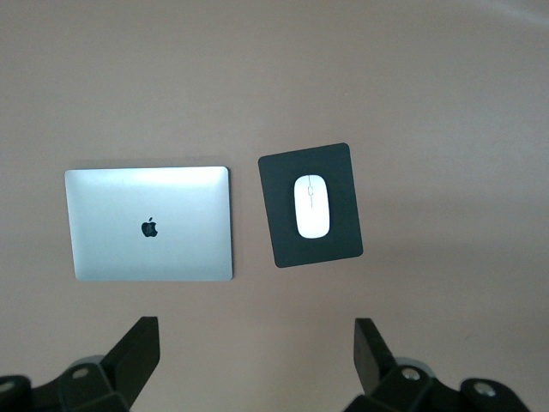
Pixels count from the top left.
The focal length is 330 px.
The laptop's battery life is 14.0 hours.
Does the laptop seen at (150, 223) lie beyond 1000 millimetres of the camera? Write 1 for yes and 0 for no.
0
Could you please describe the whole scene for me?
A closed silver laptop lies on a plain beige surface, with a white computer mouse on a dark mouse pad to its right. Two black gripper fingers reach into view along the bottom edge.
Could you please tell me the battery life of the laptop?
The laptop's battery life is 14.0 hours.
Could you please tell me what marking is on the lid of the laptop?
There is a dark apple-shaped logo with a bite taken out of it.
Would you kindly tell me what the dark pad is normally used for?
Giving a computer mouse a surface to glide on
